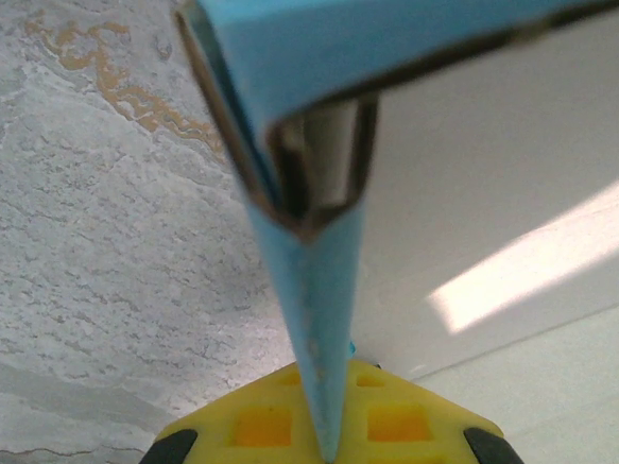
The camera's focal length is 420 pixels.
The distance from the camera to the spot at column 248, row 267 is 13.6 cm.
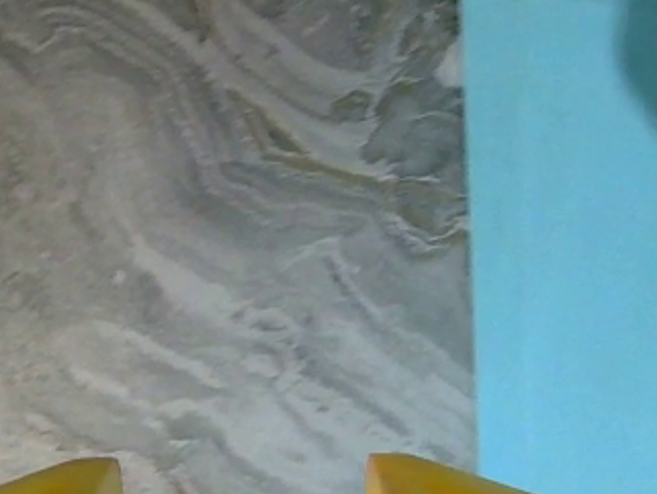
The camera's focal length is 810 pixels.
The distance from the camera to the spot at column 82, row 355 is 14.5 cm.
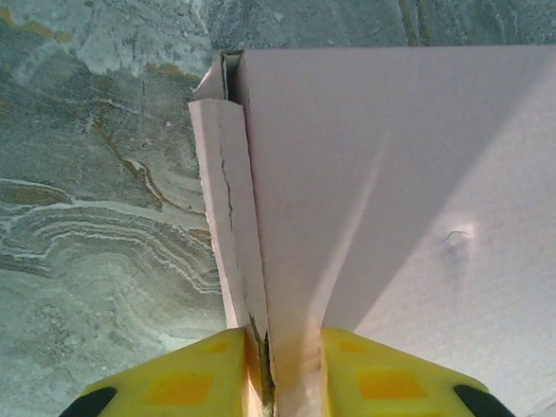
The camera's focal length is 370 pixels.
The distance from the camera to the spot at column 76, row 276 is 9.2 cm.
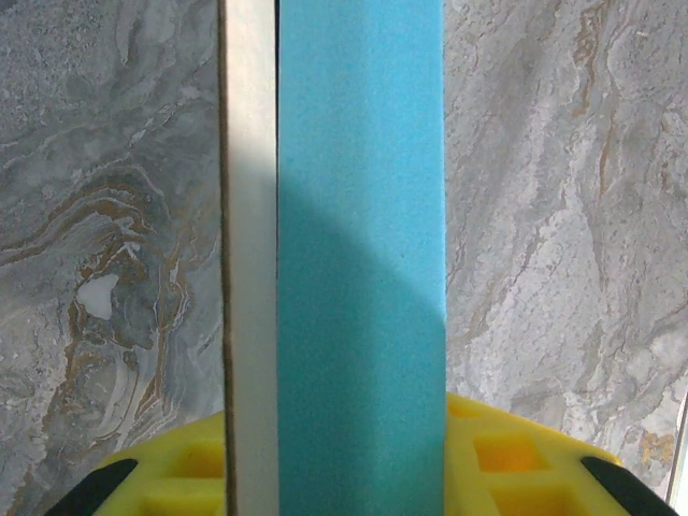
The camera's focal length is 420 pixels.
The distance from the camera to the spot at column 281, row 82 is 6.2 cm.
